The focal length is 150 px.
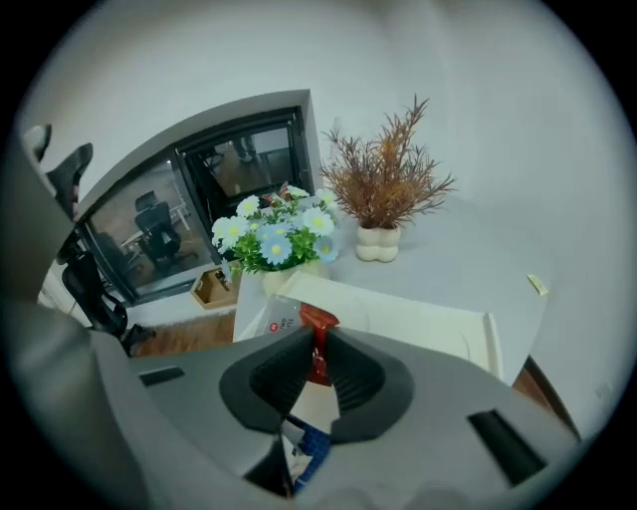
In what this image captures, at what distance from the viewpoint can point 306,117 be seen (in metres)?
0.736

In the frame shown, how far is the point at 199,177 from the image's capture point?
2.913 ft

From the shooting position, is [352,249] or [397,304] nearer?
[397,304]

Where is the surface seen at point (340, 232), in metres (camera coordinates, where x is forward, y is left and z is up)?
(0.435, -0.059, 0.057)

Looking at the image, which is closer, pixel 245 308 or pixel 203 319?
pixel 245 308

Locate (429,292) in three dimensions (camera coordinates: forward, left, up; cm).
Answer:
(22.7, -19.3, -7.1)

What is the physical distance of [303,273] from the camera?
20.0 cm

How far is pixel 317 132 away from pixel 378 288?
2.719 ft

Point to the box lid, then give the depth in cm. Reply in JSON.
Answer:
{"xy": [408, 322], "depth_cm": 12.6}

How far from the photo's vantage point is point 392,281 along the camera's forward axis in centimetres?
26.3

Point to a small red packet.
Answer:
(319, 339)

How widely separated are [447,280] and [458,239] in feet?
0.606

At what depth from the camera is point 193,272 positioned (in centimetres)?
131.7

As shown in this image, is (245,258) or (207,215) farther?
(207,215)

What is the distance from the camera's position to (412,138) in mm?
706

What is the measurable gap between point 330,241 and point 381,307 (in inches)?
3.94

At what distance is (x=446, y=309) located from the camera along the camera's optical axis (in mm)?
123

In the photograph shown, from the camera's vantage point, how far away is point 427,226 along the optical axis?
0.400 metres

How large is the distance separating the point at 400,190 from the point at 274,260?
19.7cm
